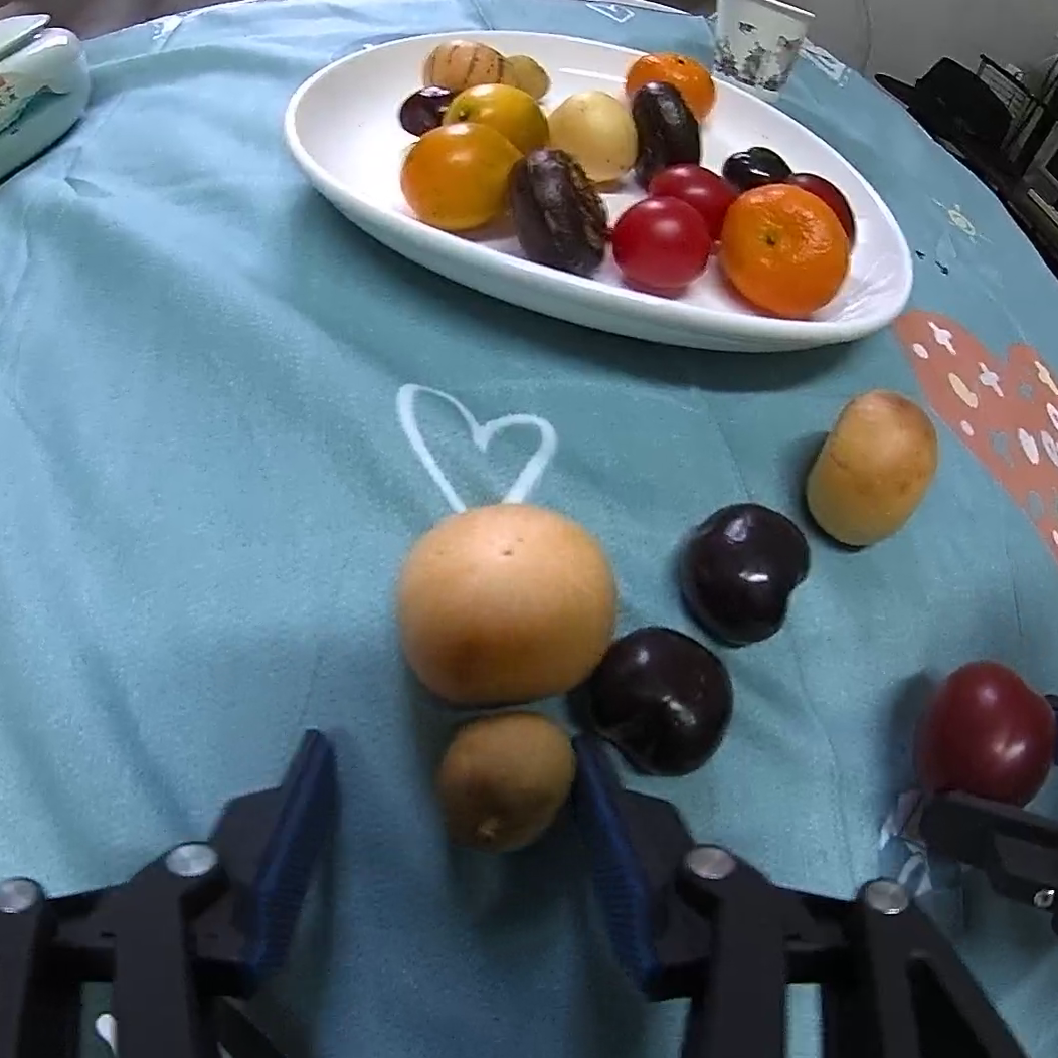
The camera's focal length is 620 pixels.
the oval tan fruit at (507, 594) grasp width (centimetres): 4
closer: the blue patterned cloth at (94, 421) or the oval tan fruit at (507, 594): oval tan fruit
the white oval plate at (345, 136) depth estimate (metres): 0.19
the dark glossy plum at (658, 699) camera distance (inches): 5
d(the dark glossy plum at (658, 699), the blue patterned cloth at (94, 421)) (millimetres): 163
